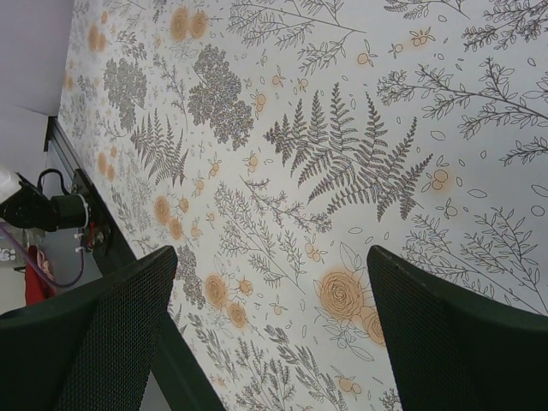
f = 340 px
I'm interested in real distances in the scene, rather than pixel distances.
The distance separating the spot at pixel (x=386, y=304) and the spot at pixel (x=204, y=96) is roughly 33.2 cm.
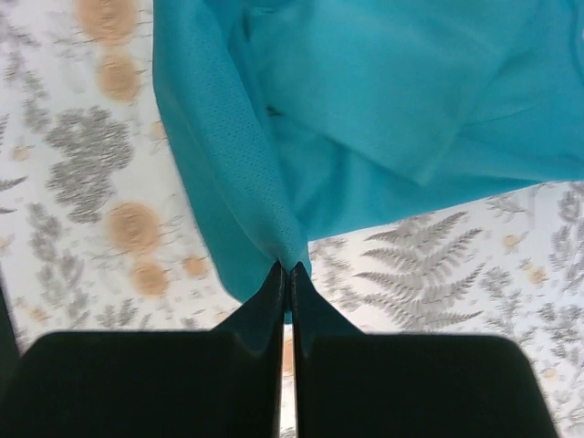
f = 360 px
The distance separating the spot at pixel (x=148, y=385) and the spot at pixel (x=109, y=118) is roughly 25.8 cm.
